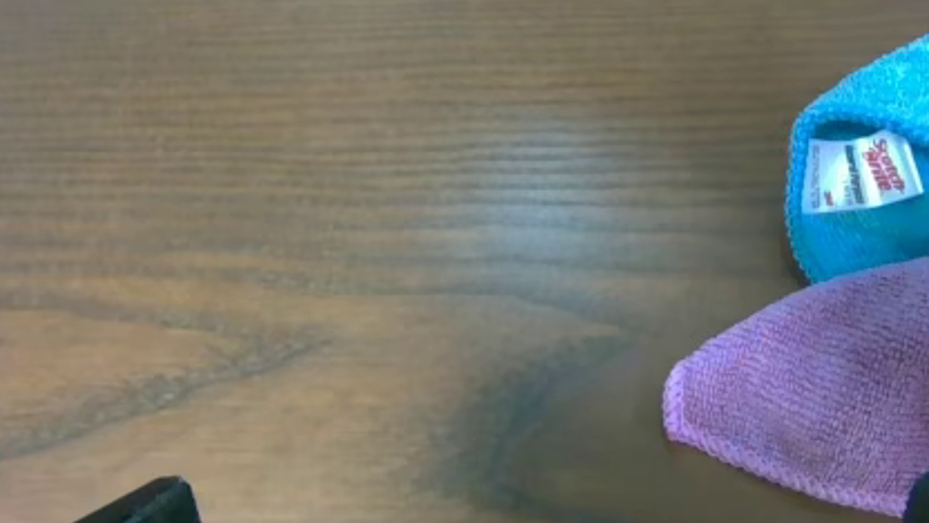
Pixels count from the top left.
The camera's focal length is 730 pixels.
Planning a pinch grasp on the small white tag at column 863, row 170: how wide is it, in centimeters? 1.9
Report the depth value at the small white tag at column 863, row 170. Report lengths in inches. 7.8
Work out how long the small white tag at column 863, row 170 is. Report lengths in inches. 1.1
